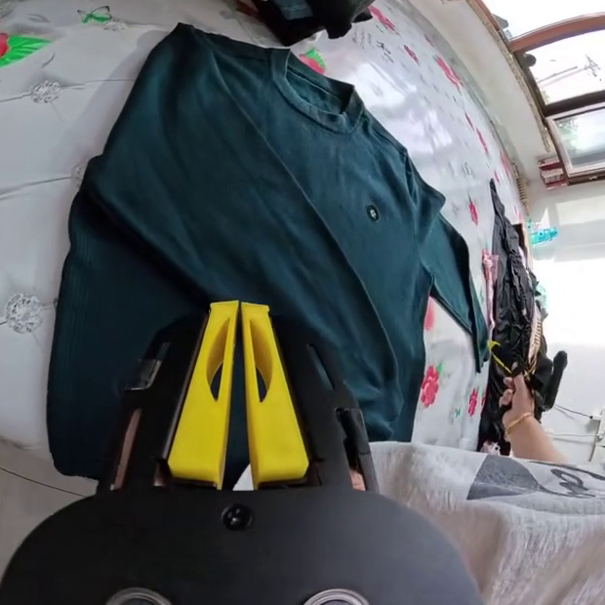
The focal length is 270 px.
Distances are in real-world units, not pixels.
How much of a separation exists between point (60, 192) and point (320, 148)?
1.316 ft

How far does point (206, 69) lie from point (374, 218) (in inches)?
14.67

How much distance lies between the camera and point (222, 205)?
1.040 ft

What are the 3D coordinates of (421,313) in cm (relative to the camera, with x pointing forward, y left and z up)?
(56.3, -25.3, -2.3)

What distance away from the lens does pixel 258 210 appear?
34.5cm

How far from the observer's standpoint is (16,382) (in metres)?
0.165

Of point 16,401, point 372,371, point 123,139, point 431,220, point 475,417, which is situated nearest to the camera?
point 16,401

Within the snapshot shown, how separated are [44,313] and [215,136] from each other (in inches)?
11.92

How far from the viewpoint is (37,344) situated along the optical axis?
0.604ft

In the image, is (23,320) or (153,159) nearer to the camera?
(23,320)

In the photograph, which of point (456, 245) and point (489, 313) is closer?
point (456, 245)

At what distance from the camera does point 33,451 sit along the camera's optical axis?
174 mm

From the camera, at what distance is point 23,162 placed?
0.569 ft

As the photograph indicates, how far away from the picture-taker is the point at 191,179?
293 millimetres

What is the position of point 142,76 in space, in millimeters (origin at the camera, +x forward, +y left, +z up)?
(244, 192, 304)

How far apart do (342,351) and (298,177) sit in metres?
0.270

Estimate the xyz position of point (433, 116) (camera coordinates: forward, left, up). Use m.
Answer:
(0.860, -0.535, 0.691)

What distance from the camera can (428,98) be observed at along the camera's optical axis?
0.882 m

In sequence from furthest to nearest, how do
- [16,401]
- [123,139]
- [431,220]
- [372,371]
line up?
1. [431,220]
2. [372,371]
3. [123,139]
4. [16,401]

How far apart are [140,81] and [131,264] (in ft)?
0.829

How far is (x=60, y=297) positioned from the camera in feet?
0.649

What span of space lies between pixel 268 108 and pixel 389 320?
41.6cm

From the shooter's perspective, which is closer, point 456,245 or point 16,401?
point 16,401
